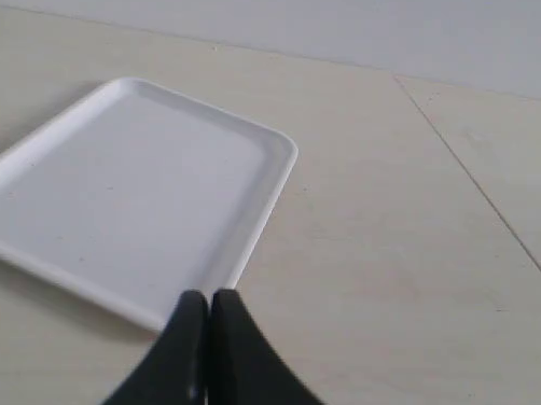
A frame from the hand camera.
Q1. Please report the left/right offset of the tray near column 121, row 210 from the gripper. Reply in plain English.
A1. Should be 0.064 meters to the left.

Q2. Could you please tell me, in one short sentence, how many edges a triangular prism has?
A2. A triangular prism has nine edges.

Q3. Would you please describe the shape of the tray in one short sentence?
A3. The tray is rectangular with rounded corners.

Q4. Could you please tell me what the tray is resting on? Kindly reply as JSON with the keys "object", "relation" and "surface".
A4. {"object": "tray", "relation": "on", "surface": "table"}

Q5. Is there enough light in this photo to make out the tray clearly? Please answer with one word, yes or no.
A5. Yes

